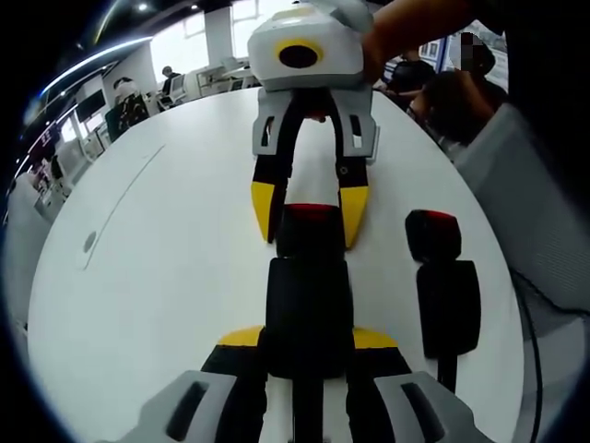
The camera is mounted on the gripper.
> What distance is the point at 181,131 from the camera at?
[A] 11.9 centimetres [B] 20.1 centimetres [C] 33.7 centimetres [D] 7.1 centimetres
C
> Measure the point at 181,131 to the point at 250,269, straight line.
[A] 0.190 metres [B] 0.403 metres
B
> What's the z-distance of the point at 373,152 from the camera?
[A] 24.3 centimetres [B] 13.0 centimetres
B
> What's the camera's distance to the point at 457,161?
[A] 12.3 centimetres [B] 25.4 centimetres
B
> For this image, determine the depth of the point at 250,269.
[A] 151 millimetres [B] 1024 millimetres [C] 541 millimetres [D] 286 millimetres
A
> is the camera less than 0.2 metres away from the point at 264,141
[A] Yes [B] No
A
